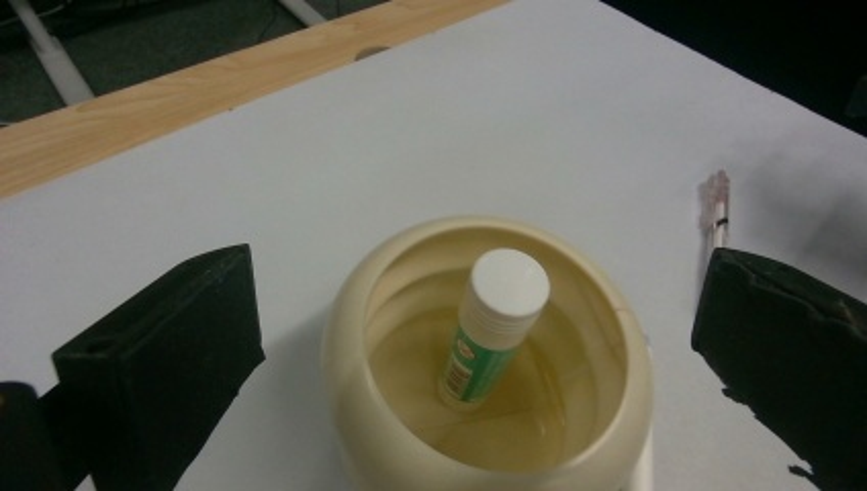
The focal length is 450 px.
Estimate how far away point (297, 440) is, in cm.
19.8
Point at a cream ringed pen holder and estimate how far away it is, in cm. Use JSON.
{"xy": [555, 434], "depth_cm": 20.1}
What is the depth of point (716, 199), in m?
0.31
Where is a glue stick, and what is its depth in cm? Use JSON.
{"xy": [508, 291], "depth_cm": 13.9}
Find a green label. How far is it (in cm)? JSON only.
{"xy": [477, 363], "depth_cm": 16.4}
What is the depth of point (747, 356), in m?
0.07
